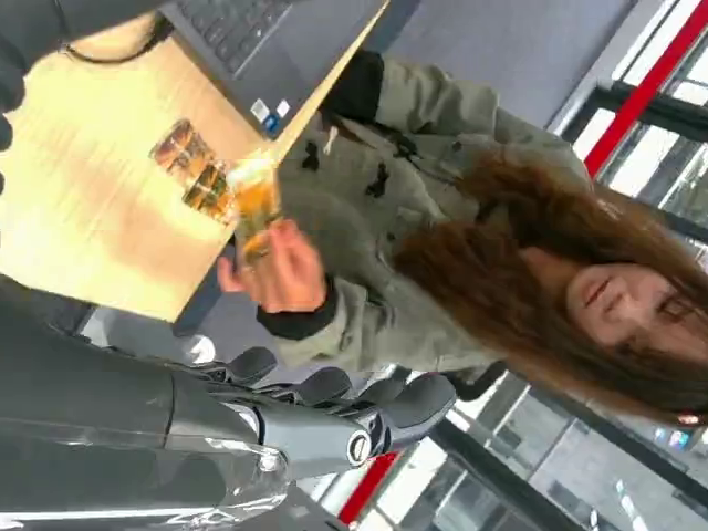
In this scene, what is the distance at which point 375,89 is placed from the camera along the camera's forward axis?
87.4 centimetres

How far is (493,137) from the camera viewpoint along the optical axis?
86.5cm

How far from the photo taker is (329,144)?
0.849 metres

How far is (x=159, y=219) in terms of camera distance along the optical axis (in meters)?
0.536

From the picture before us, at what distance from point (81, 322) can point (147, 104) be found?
1.174 metres

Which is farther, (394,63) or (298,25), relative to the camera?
(394,63)

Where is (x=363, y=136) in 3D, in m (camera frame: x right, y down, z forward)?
(0.015, -0.230, 0.859)

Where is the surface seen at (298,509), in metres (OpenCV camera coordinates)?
(-0.135, 0.582, 1.126)

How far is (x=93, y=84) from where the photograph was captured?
16.17 inches

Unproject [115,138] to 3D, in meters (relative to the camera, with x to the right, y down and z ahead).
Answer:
(-0.233, -0.124, 0.451)

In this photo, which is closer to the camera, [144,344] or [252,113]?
[252,113]

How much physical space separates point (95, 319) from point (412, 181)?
111.0 cm

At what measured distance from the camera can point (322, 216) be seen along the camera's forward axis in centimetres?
81.7

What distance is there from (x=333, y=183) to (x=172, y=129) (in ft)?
1.222

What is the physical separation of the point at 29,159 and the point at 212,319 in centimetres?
153.6

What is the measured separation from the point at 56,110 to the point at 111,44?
0.074 meters

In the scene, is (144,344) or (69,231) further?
(144,344)

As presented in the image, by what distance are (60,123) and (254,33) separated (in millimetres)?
215

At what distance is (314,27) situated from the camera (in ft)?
1.817

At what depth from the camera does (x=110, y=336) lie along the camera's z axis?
143.0cm

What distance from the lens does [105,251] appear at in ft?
1.653

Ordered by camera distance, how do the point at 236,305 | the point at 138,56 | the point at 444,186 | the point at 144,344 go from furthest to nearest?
the point at 236,305 > the point at 144,344 > the point at 444,186 > the point at 138,56

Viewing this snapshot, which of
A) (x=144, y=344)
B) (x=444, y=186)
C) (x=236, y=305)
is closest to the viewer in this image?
(x=444, y=186)
